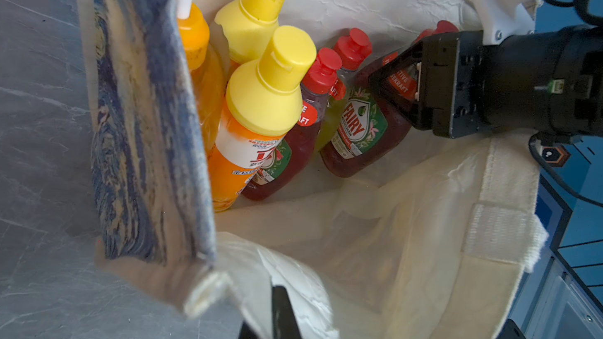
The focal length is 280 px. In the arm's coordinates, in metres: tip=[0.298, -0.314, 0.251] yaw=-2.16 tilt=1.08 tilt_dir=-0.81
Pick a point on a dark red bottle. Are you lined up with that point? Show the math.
Dark red bottle: pixel (292, 154)
Spot straight below the gripper: (183, 324)
Gap right in the image ≈ 0.068 m
Gap up in the image ≈ 0.133 m
Image right, in the arm's axes = (cos(yaw), sin(yaw)) = (cos(-2.16), sin(-2.16)) = (-0.556, -0.831)
Image up, in the arm's axes = (-sin(yaw), cos(yaw)) = (0.831, -0.556)
Move = gap right × image right + gap up × image up = 0.068 × (-0.556, -0.831) + 0.133 × (0.831, -0.556) = (0.073, -0.130) m
Goal = tip + move = (0.298, -0.314) + (0.073, -0.130) = (0.371, -0.444) m
Length of the move = √(0.073² + (-0.130)²) = 0.149 m
Lined up (within 0.02 m)? 0.149 ≥ 0.02, so no
